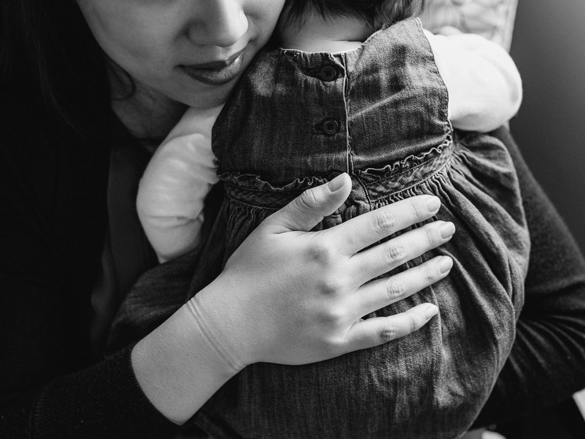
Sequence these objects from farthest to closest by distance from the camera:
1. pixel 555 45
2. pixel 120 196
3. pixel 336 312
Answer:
1. pixel 555 45
2. pixel 120 196
3. pixel 336 312

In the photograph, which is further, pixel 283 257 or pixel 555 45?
pixel 555 45

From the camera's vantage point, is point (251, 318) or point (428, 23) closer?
point (251, 318)

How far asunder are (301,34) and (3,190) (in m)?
0.38

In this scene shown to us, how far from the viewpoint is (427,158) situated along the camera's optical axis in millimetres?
771

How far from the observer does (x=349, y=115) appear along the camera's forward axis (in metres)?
0.74

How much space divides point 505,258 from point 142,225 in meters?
0.42

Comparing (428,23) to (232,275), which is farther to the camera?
(428,23)

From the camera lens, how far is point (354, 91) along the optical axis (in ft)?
2.44

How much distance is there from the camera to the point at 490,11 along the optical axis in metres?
1.02

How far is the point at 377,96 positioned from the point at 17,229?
0.44 metres

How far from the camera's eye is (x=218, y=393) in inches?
31.7

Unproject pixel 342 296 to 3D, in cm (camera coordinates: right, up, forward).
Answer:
(5, -8, 75)

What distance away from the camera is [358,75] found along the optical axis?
2.44ft

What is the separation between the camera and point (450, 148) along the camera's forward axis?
2.61ft

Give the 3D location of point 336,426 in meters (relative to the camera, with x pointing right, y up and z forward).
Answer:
(0.05, -0.21, 0.75)

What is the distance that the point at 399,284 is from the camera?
756mm

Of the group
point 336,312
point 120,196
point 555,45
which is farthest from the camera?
point 555,45

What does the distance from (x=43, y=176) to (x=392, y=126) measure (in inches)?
16.1

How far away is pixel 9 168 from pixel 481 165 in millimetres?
544

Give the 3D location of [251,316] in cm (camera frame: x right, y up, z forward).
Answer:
(-4, -10, 75)

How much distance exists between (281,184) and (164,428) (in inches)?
11.5

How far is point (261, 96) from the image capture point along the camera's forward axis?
747 mm
